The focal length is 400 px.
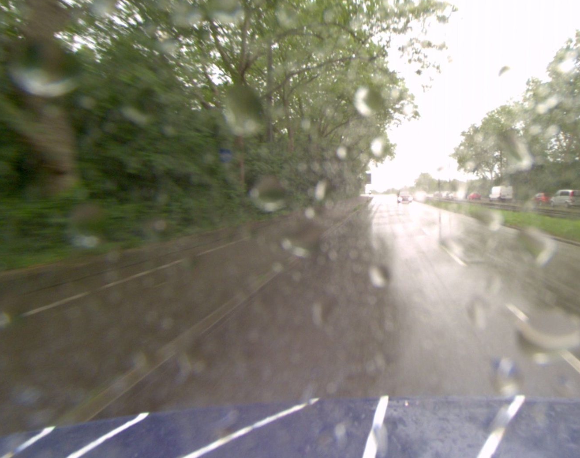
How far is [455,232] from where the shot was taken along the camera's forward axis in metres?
14.5

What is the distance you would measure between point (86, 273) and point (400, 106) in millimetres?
33649

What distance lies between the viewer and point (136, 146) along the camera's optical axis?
1095 centimetres

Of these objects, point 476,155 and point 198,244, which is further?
point 476,155

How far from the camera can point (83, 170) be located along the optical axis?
403 inches

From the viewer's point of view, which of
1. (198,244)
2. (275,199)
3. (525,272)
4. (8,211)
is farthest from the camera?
(275,199)

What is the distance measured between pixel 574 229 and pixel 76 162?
12552 millimetres

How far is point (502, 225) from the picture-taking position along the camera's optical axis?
626 inches

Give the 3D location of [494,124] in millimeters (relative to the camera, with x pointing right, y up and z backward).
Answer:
(35129, 17807, -61894)

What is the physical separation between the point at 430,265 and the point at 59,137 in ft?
27.2

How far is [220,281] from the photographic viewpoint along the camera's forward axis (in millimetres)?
7809

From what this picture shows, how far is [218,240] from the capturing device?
1362 cm

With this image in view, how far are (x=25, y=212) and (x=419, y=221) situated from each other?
55.0 feet

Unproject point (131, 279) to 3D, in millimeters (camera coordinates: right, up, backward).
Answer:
(-2679, -862, -8210)

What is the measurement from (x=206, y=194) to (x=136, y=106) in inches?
220

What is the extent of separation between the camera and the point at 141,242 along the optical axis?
11.8 meters

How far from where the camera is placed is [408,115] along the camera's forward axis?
3585 cm

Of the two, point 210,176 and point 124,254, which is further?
point 210,176

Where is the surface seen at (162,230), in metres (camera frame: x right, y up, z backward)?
(-3.41, 0.01, -12.77)

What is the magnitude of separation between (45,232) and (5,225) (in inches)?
32.3

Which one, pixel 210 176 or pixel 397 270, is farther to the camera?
pixel 210 176

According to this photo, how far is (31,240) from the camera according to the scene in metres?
9.26

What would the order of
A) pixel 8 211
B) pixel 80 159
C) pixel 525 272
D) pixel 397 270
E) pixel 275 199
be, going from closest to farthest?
1. pixel 525 272
2. pixel 397 270
3. pixel 8 211
4. pixel 80 159
5. pixel 275 199
